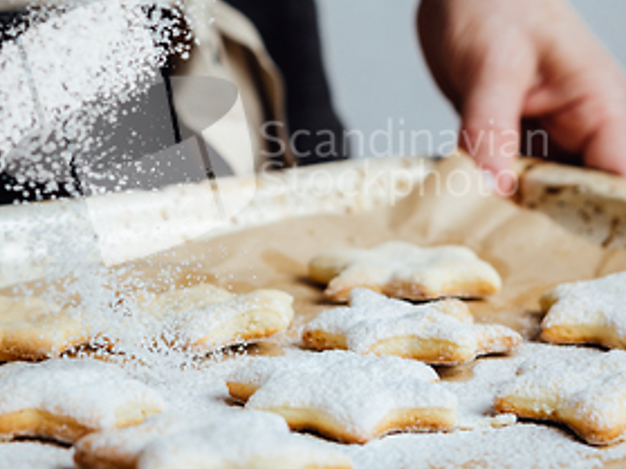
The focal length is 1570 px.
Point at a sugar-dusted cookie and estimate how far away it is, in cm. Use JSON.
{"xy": [212, 456], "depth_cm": 39.6}
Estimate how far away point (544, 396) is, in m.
0.448
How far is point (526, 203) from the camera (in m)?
0.667
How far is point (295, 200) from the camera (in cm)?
65.1
